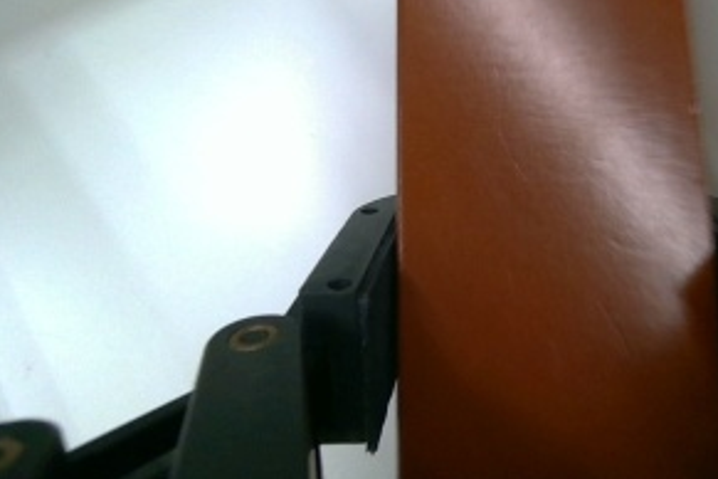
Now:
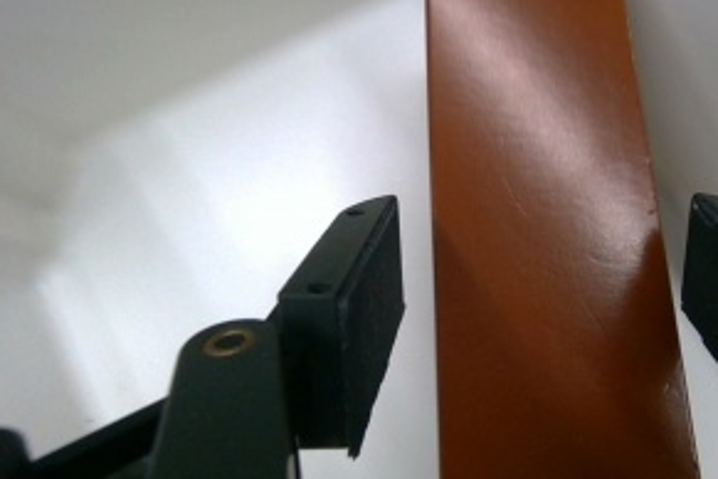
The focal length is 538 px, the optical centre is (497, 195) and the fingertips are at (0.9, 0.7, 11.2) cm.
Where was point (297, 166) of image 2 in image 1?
[244, 102]
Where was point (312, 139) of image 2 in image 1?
[263, 68]
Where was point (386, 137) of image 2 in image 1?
[352, 65]
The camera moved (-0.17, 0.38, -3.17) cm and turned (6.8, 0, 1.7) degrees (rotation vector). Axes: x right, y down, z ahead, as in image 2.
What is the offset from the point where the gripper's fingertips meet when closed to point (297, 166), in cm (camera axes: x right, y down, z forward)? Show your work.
In image 1: (244, 102)
Lens distortion: small
Without the rotation = (244, 102) rotated by (-6.8, 0, -1.7) degrees = (245, 174)
Disparity in x = 245 − 297 = -52 px
Pixels from centre = 245 − 497 = -252 px
Depth = (focal length × move right − pixels from centre × move ahead) ÷ disparity = (538 × (-0.17) − (-252) × (-3.17)) ÷ (-52) = (-91.46 − 798.84) ÷ (-52) = -890.3 ÷ (-52) = 17.1 cm
Right of the camera = (x − centre x) × depth ÷ focal length = (297 − 497) × 17.1 ÷ 538 = -6.4 cm
Down from the camera = (y − centre y) × depth ÷ focal length = (166 − 195) × 17.1 ÷ 538 = -0.9 cm
From the fingertips = (right, down, depth) − fingertips = (-6.4, -0.9, 17.1) − (0.9, 0.7, 11.2) = (-7.3, -1.6, 5.9) cm
Is that point where the fingertips would close? no
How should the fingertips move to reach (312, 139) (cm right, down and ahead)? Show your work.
In image 1: (263, 68)
Lens distortion: small
Without the rotation = (263, 68) rotated by (-6.8, 0, -1.7) degrees = (265, 141)
Disparity in x = 265 − 312 = -47 px
Pixels from centre = 265 − 497 = -232 px
Depth = (focal length × move right − pixels from centre × move ahead) ÷ disparity = (538 × (-0.17) − (-232) × (-3.17)) ÷ (-47) = (-91.46 − 735.44) ÷ (-47) = -826.9 ÷ (-47) = 17.6 cm
Right of the camera = (x − centre x) × depth ÷ focal length = (312 − 497) × 17.6 ÷ 538 = -6.1 cm
Down from the camera = (y − centre y) × depth ÷ focal length = (139 − 195) × 17.6 ÷ 538 = -1.8 cm
From the fingertips = (right, down, depth) − fingertips = (-6.1, -1.8, 17.6) − (0.9, 0.7, 11.2) = (-7.0, -2.5, 6.4) cm
Is that point where the fingertips would close? no
